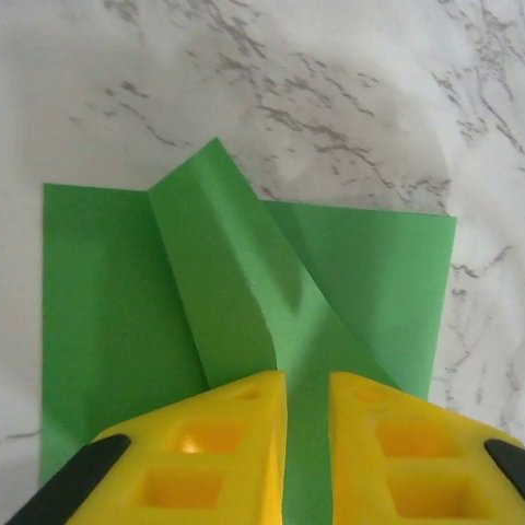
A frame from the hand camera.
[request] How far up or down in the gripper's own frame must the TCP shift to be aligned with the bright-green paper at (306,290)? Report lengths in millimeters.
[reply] up: 22
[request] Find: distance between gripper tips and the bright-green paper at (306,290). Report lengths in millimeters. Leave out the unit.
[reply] 24
